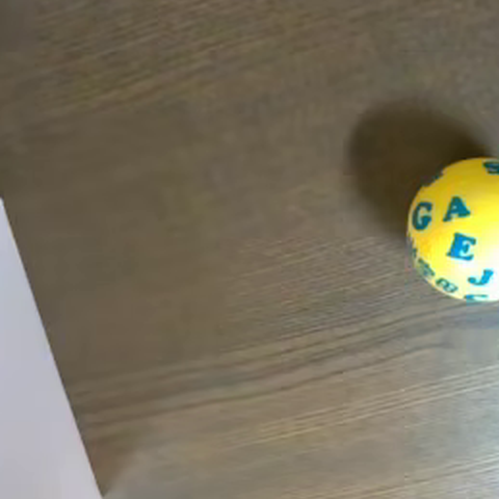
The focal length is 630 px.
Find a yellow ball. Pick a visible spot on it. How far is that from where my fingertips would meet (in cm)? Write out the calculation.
Where the fingertips would meet: pixel (274, 441), depth ≈ 9.5 cm
Yellow ball: pixel (480, 210), depth ≈ 26.3 cm
Forward = object depth − fingertip depth = 26.3 − 9.5 = 16.8 cm
Right of the fingertips ≈ 8.6 cm
Down from the fingertips ≈ -3.5 cm
Distance = √(forward² + right² + down²) = √(16.8² + 8.6² + (-3.5)²) = 19.2 cm
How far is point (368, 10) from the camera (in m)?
0.312
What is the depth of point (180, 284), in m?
0.340
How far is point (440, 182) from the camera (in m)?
0.279
